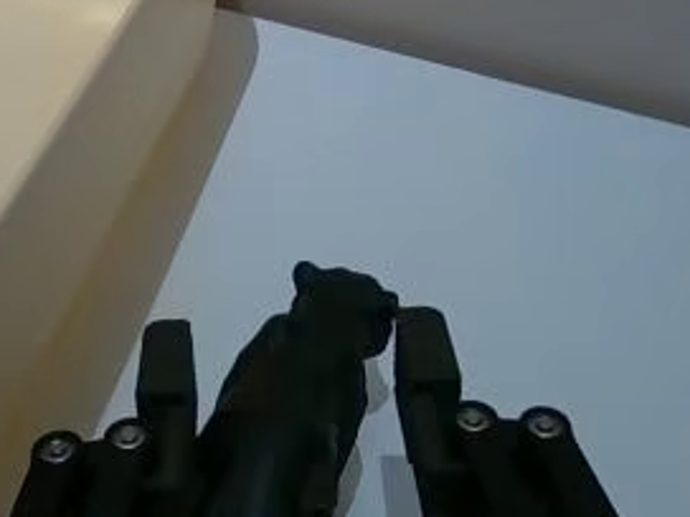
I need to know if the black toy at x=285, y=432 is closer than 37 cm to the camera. Yep.
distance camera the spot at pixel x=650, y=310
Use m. Roughly 0.272 m from the viewpoint.
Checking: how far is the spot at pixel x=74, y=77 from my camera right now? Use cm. Close to 28.7 cm.
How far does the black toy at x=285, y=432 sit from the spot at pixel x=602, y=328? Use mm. approx 132 mm
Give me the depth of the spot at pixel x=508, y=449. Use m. About 0.154 m.
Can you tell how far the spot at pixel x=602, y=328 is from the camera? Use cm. About 26.6 cm from the camera.
